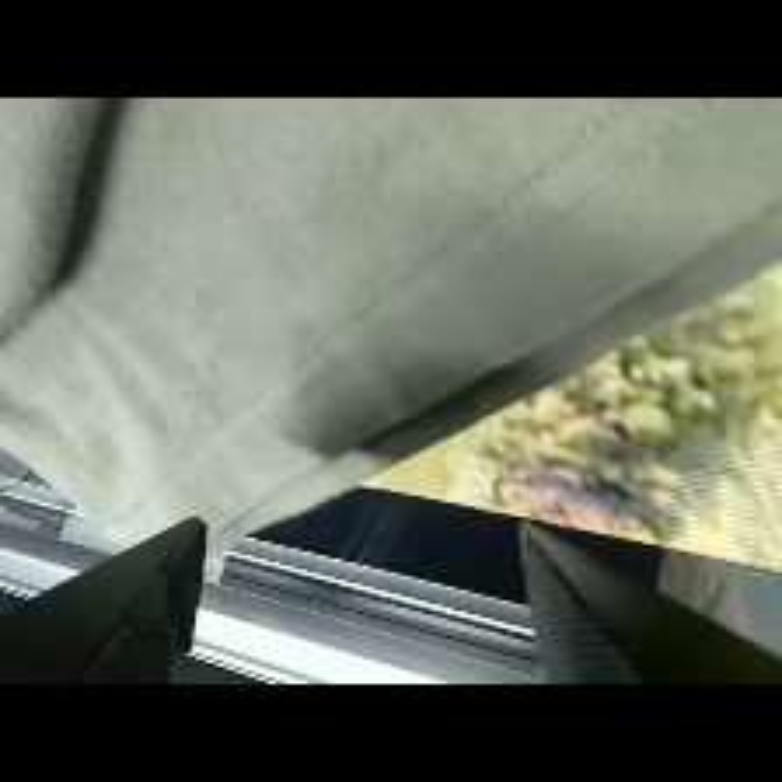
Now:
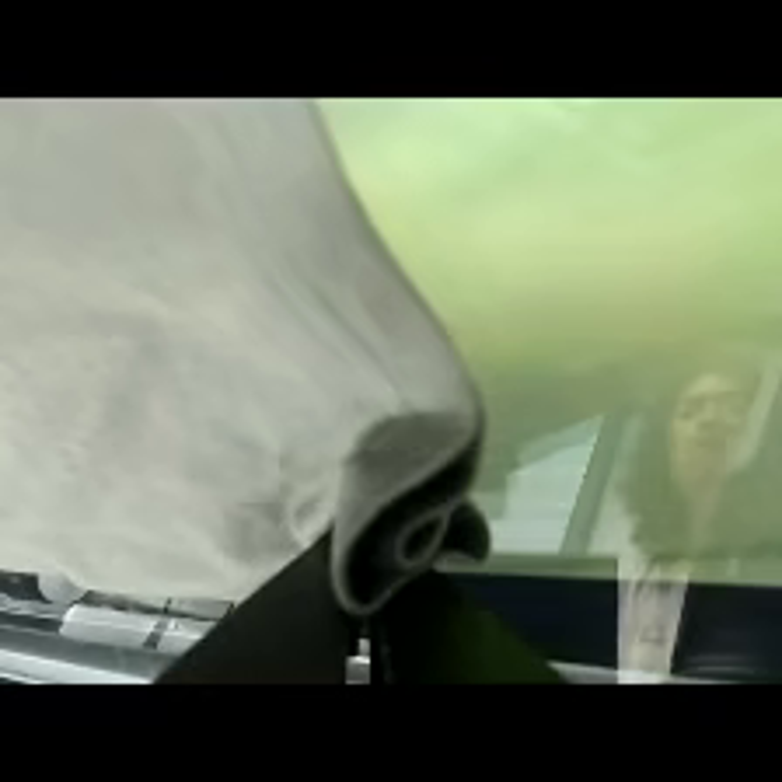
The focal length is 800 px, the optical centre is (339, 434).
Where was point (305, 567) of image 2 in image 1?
on the gripper
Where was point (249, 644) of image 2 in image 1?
on the gripper
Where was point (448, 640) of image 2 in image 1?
on the gripper
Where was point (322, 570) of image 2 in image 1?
on the gripper
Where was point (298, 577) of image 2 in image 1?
on the gripper
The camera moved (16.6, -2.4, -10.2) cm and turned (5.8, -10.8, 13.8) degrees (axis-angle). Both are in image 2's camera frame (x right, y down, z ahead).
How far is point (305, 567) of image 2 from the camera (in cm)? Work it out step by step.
Match in image 1: it moves with the camera, so can't triangulate
Depth by eye ≈ 13.9 cm
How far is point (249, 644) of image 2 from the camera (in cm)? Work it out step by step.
Match in image 1: it moves with the camera, so can't triangulate
Depth by eye ≈ 10.7 cm
